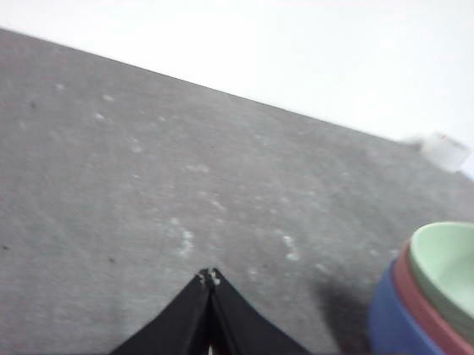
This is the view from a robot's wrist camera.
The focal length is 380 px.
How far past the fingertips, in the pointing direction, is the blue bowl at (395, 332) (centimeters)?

~9.6 centimeters

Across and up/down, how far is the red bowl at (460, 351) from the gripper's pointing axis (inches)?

right by 5.5 inches, down by 3.2 inches

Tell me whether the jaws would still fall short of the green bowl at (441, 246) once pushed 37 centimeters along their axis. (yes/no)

no

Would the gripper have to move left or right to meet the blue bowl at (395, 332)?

right

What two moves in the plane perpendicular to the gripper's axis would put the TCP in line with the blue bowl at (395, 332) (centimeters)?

right by 12.4 centimeters, down by 9.9 centimeters

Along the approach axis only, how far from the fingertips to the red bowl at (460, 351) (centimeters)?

~5.9 centimeters

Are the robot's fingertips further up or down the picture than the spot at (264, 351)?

up

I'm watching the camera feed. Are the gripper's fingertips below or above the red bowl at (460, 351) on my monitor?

above

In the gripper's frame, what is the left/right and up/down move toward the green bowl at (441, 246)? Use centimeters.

right by 18.9 centimeters, down by 7.1 centimeters

